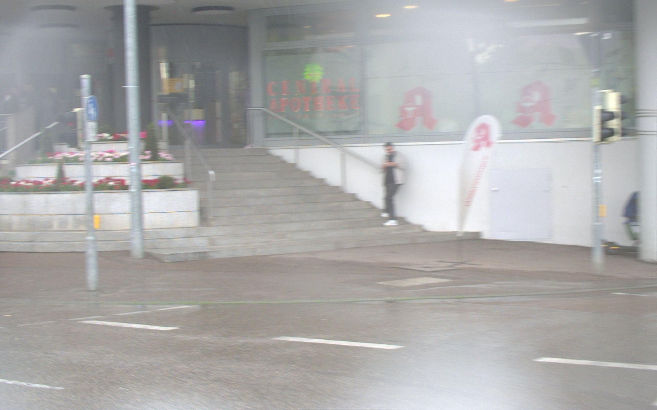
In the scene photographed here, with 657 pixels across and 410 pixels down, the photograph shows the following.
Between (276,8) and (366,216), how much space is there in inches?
199

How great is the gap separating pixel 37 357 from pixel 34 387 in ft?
6.30

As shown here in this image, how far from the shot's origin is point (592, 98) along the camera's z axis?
2392 cm

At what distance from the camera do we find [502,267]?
67.8 feet

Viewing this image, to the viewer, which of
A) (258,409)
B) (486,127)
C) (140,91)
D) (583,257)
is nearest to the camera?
(258,409)

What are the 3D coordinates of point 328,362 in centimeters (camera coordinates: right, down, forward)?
(2, 146, 1065)

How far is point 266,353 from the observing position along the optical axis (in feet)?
37.4

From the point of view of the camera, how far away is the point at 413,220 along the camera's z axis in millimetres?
24814

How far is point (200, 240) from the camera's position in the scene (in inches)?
866

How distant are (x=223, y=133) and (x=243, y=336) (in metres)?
18.7

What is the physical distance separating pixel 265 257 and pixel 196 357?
1071 cm

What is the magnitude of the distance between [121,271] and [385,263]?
465 cm

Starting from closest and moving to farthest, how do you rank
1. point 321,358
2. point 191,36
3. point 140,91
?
point 321,358 < point 140,91 < point 191,36

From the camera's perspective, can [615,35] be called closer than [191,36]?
Yes

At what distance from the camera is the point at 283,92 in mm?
26168

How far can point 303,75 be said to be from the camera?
26.0m

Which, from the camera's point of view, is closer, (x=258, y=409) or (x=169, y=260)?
(x=258, y=409)

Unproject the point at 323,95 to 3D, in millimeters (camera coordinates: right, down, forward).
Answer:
(-63, -2312, 25760)

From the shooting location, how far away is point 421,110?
2496 cm

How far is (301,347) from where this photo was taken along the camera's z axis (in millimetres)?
11521

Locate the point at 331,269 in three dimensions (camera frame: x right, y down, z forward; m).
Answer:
(0.09, 1.16, 19.81)

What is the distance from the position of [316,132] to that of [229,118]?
35.3ft
